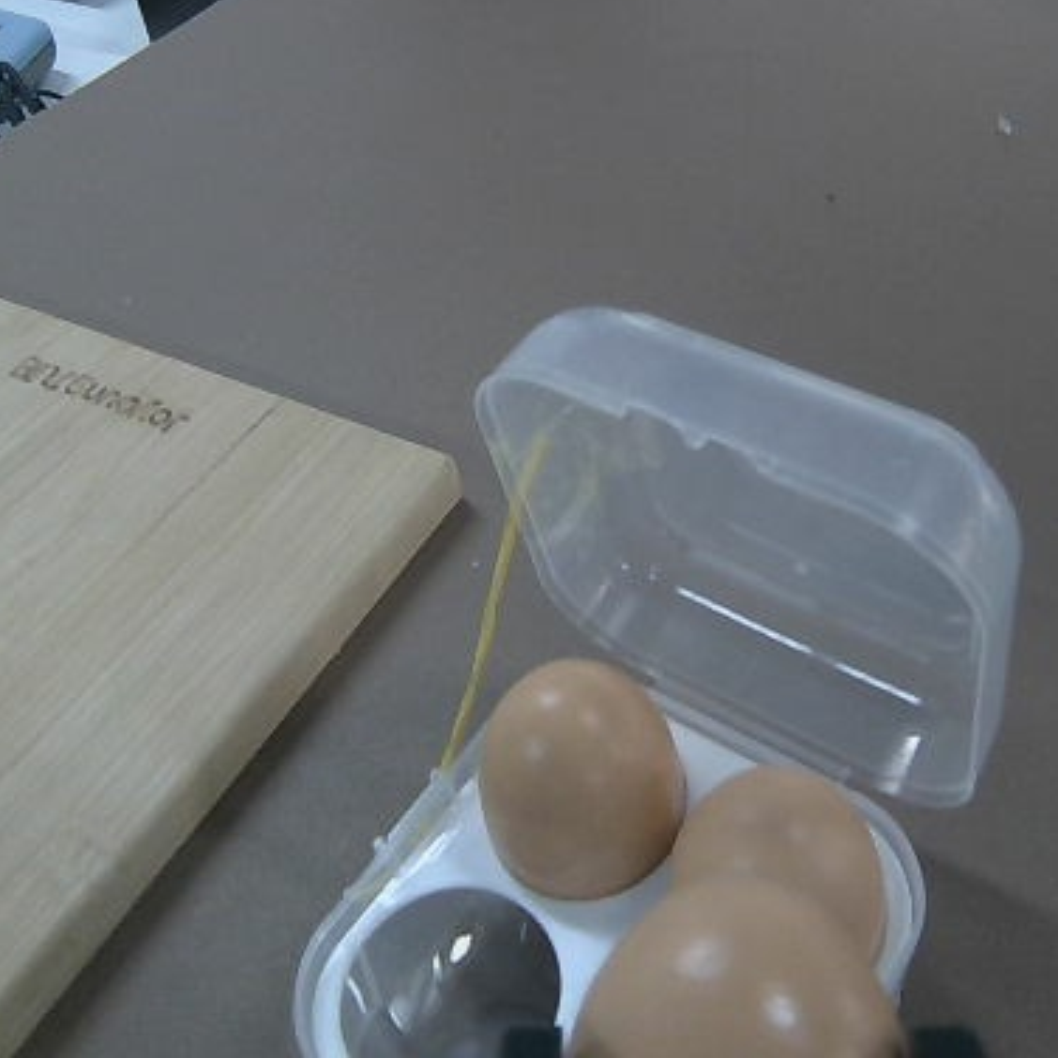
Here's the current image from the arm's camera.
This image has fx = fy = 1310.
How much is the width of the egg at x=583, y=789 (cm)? ~4.1 centimetres
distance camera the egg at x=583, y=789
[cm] ~25.6 centimetres
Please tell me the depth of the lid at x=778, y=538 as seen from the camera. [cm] ~27.2 centimetres
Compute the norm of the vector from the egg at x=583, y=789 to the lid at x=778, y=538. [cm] ~6.4 centimetres
